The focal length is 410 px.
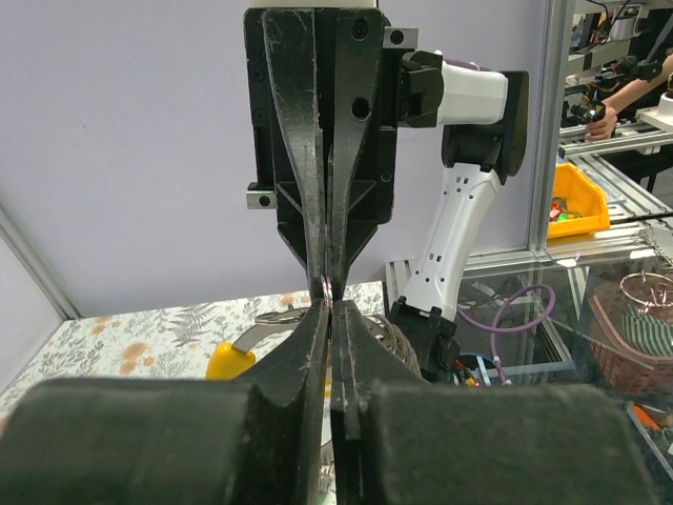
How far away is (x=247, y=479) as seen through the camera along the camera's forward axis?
0.117 feet

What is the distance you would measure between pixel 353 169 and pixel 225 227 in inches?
27.15

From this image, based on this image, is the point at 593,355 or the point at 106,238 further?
the point at 106,238

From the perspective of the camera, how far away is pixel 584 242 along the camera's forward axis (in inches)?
31.08

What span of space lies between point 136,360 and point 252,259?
0.288 meters

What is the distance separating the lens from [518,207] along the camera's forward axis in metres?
0.764

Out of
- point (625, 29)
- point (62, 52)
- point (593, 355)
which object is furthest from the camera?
point (625, 29)

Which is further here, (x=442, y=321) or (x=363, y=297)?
(x=363, y=297)

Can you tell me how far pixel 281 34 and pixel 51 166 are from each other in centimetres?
77.8

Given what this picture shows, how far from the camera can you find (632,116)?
121.3 centimetres

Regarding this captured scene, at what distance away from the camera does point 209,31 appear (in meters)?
0.619

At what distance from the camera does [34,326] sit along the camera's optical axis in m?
0.845

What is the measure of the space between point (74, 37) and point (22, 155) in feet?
0.823

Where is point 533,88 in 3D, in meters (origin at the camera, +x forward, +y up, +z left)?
(0.647, 0.271, -0.311)

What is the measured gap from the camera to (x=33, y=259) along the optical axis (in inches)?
33.22

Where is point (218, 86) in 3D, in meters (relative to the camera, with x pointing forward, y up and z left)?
(0.664, 0.280, 0.198)

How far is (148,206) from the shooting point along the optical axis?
788mm
